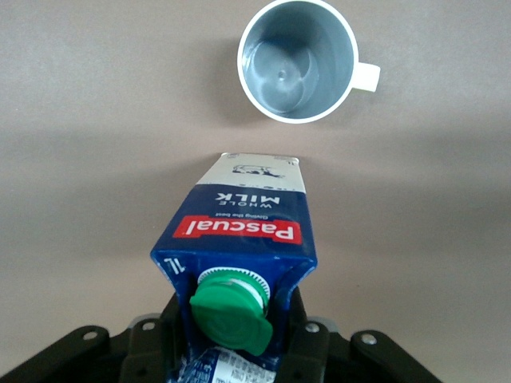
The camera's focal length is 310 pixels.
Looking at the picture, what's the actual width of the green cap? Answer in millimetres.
It measures about 30 millimetres.
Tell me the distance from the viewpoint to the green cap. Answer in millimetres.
That's 122 millimetres.
